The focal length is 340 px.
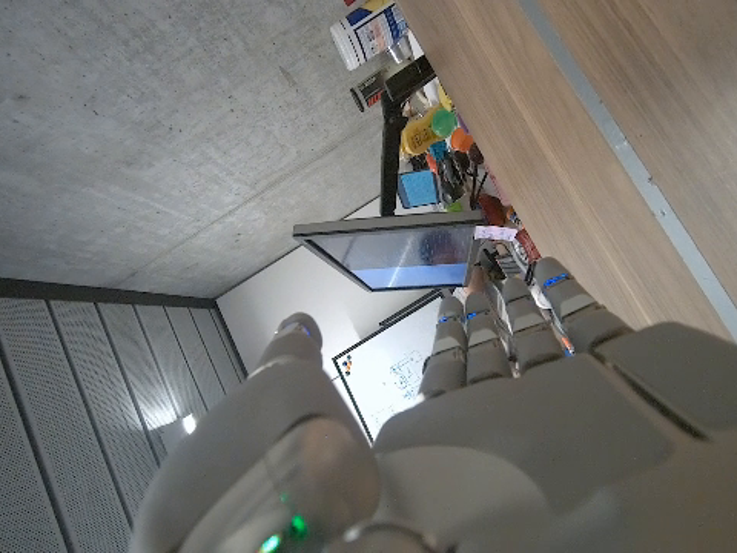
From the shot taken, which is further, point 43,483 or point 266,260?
point 266,260

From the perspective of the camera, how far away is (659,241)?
0.25 m

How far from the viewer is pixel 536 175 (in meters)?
0.40

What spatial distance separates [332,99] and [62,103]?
849 mm

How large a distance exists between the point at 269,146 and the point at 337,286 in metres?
1.13

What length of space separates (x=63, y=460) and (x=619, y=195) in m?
1.82

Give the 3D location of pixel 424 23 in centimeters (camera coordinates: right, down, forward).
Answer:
(8.5, -34.0, 51.1)

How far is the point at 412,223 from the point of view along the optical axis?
0.63 m

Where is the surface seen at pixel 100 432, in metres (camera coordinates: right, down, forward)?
(-1.086, 0.592, 1.494)

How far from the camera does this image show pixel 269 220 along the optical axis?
2101 mm

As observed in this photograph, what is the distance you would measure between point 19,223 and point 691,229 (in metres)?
1.79

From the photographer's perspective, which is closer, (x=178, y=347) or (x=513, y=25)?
(x=513, y=25)

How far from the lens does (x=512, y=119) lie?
1.280ft

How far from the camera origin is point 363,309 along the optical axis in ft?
7.97

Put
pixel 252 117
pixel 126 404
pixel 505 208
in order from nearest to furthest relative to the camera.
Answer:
pixel 505 208 → pixel 252 117 → pixel 126 404

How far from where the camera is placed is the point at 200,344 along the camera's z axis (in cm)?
233.4

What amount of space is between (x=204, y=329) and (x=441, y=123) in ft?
6.92

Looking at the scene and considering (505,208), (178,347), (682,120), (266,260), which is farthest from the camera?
(266,260)

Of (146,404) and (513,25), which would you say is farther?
(146,404)

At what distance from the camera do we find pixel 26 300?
1545mm

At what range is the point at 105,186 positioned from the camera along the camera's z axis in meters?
1.35

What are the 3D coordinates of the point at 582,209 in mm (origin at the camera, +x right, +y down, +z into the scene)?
(221, -63, 332)

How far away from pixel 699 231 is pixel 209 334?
2.65 m
